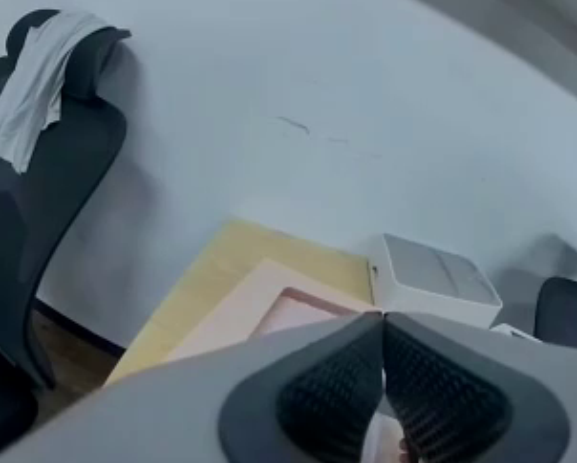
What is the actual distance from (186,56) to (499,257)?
0.955m

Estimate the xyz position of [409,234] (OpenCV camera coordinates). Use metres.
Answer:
(0.298, 0.014, 0.678)

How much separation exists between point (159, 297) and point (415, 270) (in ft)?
2.459

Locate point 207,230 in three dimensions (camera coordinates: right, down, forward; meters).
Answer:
(-0.209, 0.000, 0.774)

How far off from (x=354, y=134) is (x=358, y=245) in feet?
0.916

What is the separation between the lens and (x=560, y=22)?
0.358 meters

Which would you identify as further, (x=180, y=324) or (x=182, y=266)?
(x=182, y=266)

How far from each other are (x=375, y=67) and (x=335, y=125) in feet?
0.507

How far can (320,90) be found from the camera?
0.572m

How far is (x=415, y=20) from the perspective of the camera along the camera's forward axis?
46.0 cm

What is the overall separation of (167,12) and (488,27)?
0.743 metres

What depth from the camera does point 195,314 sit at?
1.508ft

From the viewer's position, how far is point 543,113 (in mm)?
471

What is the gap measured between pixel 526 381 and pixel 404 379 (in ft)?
0.159

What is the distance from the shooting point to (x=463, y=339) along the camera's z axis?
7.5 centimetres

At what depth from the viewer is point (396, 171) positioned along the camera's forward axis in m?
0.615

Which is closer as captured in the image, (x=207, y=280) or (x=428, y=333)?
(x=428, y=333)

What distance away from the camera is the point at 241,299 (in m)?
0.426

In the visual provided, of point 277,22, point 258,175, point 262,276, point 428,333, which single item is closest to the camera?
point 428,333

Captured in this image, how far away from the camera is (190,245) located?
2.642 feet

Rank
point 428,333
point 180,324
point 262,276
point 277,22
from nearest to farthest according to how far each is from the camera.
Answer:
point 428,333 < point 180,324 < point 262,276 < point 277,22

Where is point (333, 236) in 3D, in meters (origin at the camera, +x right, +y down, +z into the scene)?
(0.109, 0.013, 0.716)

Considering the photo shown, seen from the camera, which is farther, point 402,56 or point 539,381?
point 402,56
